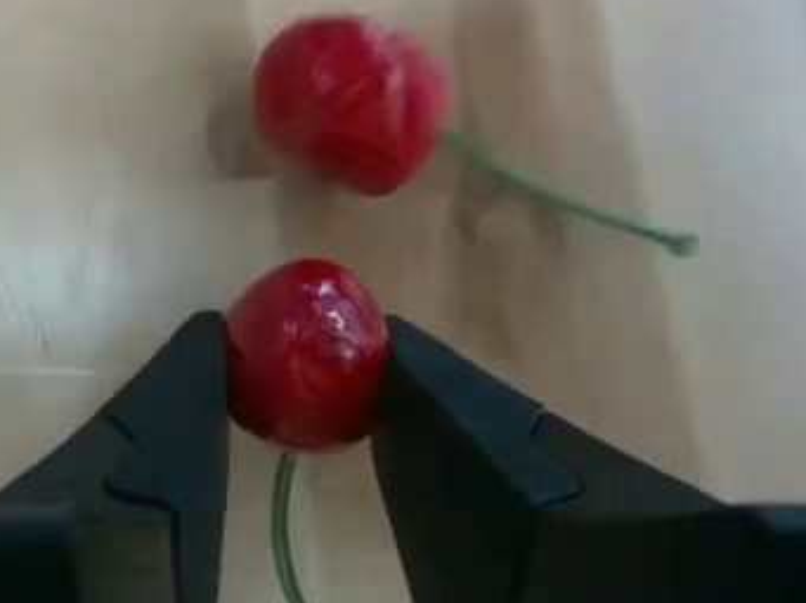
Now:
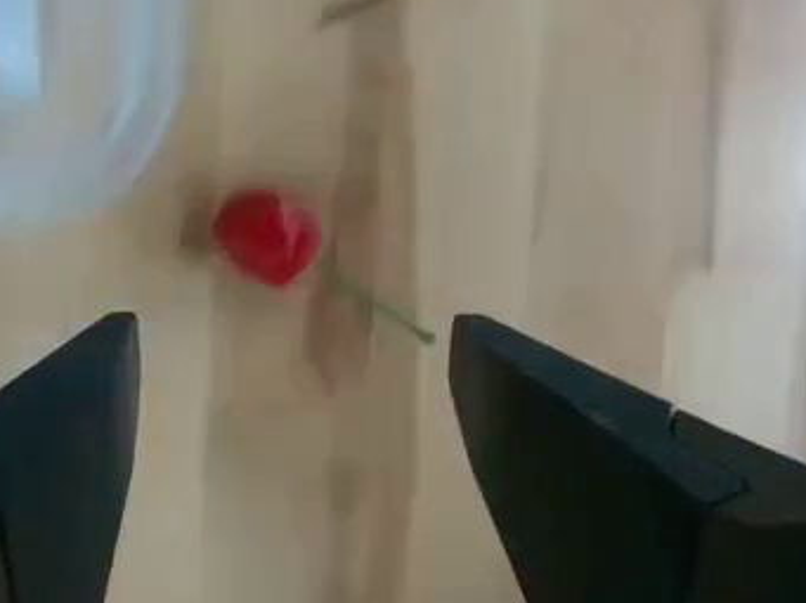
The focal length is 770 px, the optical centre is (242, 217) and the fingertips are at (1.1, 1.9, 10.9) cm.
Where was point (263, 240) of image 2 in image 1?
[344, 96]
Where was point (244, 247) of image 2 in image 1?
[315, 122]
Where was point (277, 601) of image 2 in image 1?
out of view
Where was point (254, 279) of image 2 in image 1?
[344, 187]
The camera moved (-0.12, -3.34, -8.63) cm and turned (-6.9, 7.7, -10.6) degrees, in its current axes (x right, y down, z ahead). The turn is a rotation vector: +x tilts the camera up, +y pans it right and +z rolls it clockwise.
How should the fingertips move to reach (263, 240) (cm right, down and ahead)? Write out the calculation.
In image 1: (344, 96)
Lens distortion: small
With the camera's turn undone = (344, 96) rotated by (6.9, -7.7, 10.6) degrees = (271, 13)
Parallax in y = 13 - 240 = -227 px
Pixels from centre = 13 - 217 = -204 px
Depth = (focal length * move down - pixels from centre * move ahead) / parallax = (770 * (-3.34) - (-204) * (-8.63)) / (-227) = (-2571.8 - 1760.52) / (-227) = -4332.32 / (-227) = 19.1 cm
Right of the camera = (x - centre x) * depth / focal length = (263 - 242) * 19.1 / 770 = 0.5 cm
Down from the camera = (y - centre y) * depth / focal length = (240 - 217) * 19.1 / 770 = 0.6 cm
Offset = (right, down, depth) - fingertips = (0.5, 0.6, 19.1) - (1.1, 1.9, 10.9) = (-0.6, -1.3, 8.2) cm
Between the fingers? no
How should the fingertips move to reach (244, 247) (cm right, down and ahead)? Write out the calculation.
In image 1: (315, 122)
Lens distortion: small
With the camera's turn undone = (315, 122) rotated by (6.9, -7.7, 10.6) degrees = (237, 33)
Parallax in y = 33 - 247 = -214 px
Pixels from centre = 33 - 217 = -184 px
Depth = (focal length * move down - pixels from centre * move ahead) / parallax = (770 * (-3.34) - (-184) * (-8.63)) / (-214) = (-2571.8 - 1587.92) / (-214) = -4159.72 / (-214) = 19.4 cm
Right of the camera = (x - centre x) * depth / focal length = (244 - 242) * 19.4 / 770 = 0.1 cm
Down from the camera = (y - centre y) * depth / focal length = (247 - 217) * 19.4 / 770 = 0.8 cm
Offset = (right, down, depth) - fingertips = (0.1, 0.8, 19.4) - (1.1, 1.9, 10.9) = (-1.0, -1.1, 8.5) cm
Between the fingers? no
